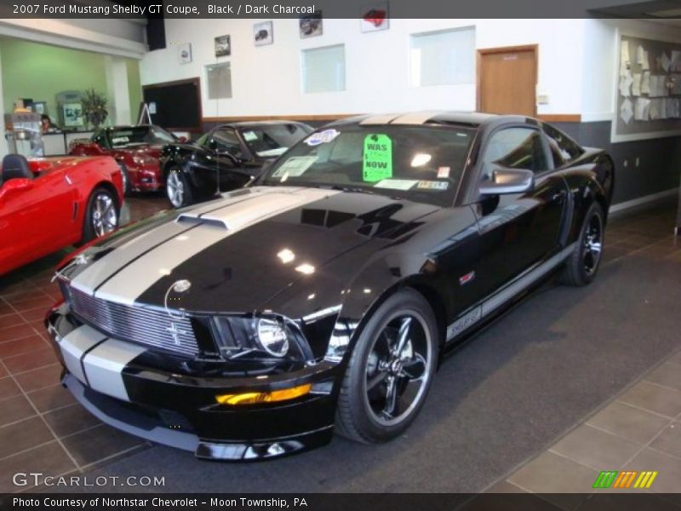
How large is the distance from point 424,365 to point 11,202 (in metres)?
3.51

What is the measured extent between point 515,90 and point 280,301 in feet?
21.7

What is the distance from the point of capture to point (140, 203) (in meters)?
9.30

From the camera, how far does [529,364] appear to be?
3.31 meters

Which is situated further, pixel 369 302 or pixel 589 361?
pixel 589 361

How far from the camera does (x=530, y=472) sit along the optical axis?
2.33 metres

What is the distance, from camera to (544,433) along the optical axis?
2602mm

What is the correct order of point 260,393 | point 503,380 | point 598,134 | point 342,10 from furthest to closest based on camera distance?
1. point 342,10
2. point 598,134
3. point 503,380
4. point 260,393

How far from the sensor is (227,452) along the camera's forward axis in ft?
6.95

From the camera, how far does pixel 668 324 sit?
152 inches

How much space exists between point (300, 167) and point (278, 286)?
149 centimetres

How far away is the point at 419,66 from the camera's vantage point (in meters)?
8.97

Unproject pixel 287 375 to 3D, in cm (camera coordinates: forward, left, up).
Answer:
(209, 18, -41)

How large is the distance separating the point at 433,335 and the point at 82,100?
719 inches

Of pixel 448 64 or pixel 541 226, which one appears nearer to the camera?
pixel 541 226

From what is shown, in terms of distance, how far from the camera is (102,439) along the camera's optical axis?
2.62m

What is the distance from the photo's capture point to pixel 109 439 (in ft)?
8.61

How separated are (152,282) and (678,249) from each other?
208 inches

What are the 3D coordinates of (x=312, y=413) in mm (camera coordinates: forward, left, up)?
(2152, 97, -556)

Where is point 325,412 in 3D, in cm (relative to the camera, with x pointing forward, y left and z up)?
(218, 5, -56)

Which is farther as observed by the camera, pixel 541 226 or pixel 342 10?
pixel 342 10

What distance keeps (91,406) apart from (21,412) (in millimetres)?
717

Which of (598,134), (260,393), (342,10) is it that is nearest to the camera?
(260,393)
